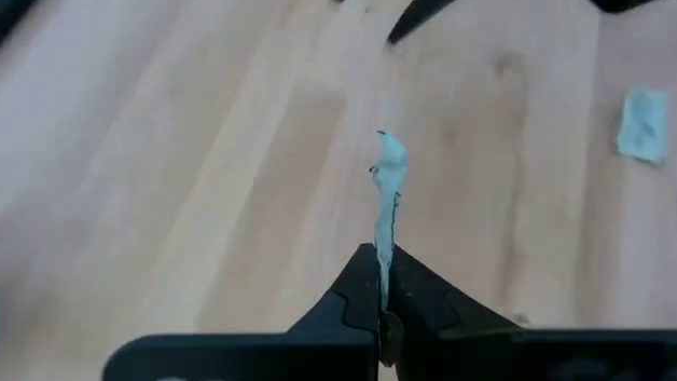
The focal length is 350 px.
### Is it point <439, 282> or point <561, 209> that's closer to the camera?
Point <439, 282>.

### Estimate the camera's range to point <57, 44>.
355 mm.

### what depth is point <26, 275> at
259 mm.

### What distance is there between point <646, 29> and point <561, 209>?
200 mm.

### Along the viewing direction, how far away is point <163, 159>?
290 mm.

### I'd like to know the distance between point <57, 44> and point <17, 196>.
169 mm.

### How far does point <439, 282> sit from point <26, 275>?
315 mm.

